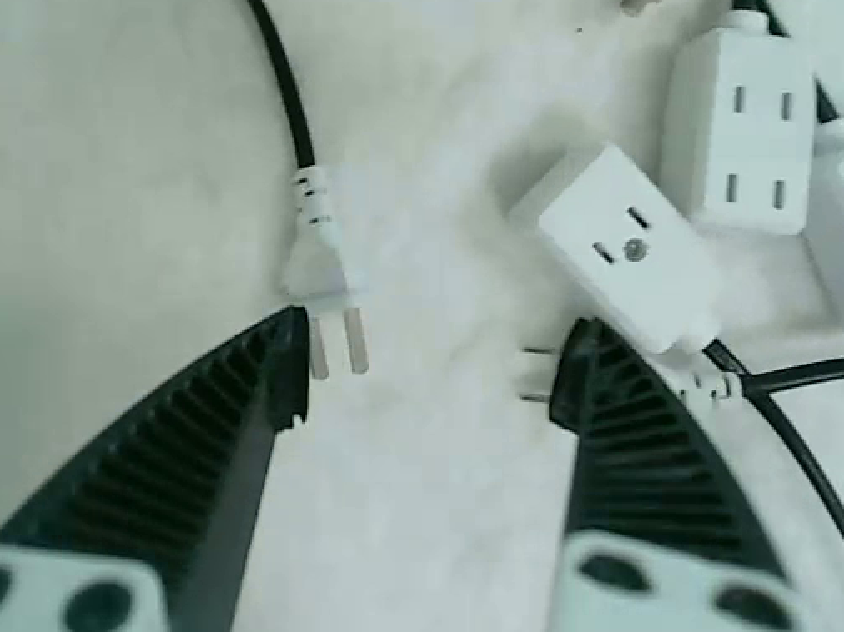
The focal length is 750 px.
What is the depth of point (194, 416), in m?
0.103
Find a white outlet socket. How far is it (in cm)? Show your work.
Location: (621, 247)
Edge pixels: (550, 169), (713, 338)
Size in pixels = √((713 − 550)² + (338 − 169)²) = 235 px
Physical size ≈ 5.8 cm
Distance from the camera = focal length × physical size / size in pixels = 750 × 5.8 / 235 = 18.5 cm
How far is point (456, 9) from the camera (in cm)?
19.6
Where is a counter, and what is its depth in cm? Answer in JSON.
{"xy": [9, 207], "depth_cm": 19.0}
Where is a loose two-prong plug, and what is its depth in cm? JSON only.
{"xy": [317, 279], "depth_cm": 19.4}
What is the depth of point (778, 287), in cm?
20.0
